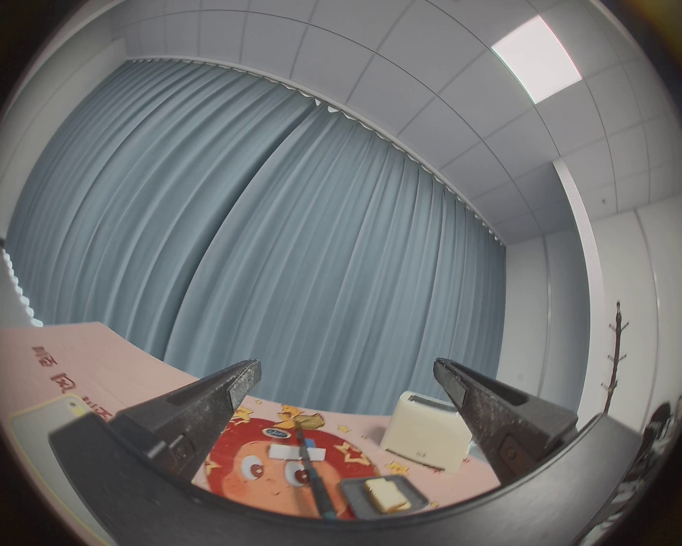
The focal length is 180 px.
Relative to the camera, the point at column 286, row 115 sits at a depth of 1.2 m.
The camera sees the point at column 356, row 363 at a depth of 1.1 m.
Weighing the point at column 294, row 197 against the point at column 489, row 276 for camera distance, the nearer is the point at column 294, row 197.
